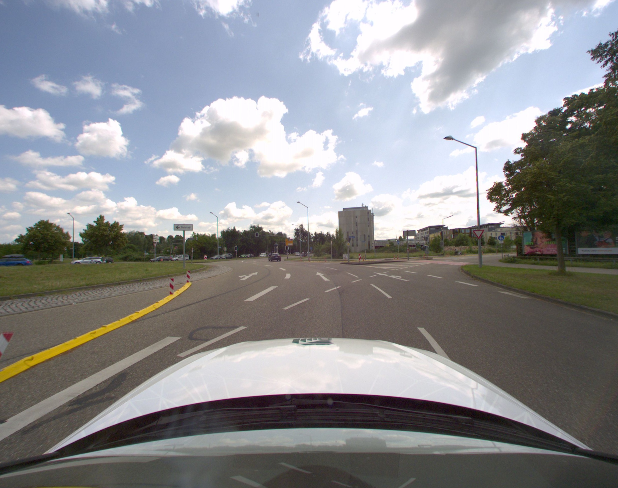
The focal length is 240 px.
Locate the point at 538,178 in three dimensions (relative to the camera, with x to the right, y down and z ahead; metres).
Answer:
(11.65, -3.26, 12.36)

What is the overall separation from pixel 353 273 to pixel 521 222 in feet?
34.2

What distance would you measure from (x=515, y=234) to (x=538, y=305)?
95.3 feet

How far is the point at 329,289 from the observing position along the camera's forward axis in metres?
8.81

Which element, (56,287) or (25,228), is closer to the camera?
(56,287)

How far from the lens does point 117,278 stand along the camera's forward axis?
10597 millimetres

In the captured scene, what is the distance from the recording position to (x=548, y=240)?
26433 millimetres

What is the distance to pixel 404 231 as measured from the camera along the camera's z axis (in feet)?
114

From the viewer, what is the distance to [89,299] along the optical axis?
6930mm

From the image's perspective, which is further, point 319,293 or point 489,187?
point 489,187

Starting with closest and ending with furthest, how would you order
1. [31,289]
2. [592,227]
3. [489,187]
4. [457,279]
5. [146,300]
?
[146,300] < [31,289] < [457,279] < [489,187] < [592,227]

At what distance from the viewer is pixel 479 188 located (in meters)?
19.2

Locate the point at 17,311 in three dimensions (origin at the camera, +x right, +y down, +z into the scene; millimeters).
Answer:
(-6737, 1532, 5591)

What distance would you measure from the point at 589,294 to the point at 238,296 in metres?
10.4

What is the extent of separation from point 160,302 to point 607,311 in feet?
35.0

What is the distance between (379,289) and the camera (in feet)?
28.9

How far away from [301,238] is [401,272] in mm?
61911

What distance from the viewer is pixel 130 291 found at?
8.20 meters

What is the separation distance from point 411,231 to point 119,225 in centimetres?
6085

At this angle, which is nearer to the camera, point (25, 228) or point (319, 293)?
point (319, 293)

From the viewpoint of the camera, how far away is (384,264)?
2549 cm

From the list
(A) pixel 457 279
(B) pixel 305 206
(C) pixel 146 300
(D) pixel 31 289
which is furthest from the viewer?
(B) pixel 305 206

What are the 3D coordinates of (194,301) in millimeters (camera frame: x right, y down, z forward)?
(-3260, 1617, 6933)
